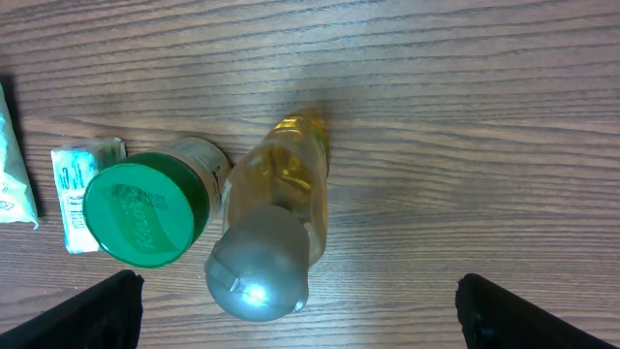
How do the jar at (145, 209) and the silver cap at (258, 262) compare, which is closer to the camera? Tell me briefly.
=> The silver cap, by the look of it.
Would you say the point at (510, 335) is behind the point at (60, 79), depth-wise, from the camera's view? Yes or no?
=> no
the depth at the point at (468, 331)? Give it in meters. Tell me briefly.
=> Looks like 0.089m.
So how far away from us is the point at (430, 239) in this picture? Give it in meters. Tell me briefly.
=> It's 0.260m away.
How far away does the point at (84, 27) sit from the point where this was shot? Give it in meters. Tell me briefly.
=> 0.229m.
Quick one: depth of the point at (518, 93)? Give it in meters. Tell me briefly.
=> The point at (518, 93) sits about 0.224m away.
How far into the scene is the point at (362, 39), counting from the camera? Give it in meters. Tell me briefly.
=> Roughly 0.220m from the viewpoint.
